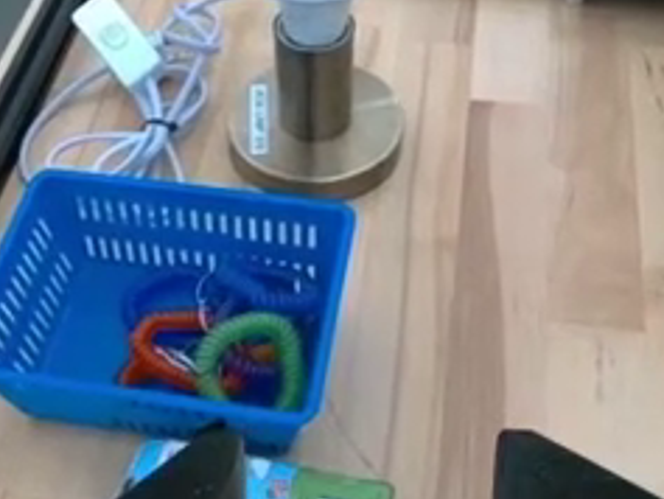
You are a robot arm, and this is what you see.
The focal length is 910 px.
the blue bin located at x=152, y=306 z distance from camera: 0.434 m
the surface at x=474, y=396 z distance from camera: 0.414 m
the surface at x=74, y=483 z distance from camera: 0.385 m
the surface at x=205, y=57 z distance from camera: 0.540 m
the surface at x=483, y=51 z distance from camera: 0.565 m
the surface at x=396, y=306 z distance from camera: 0.445 m
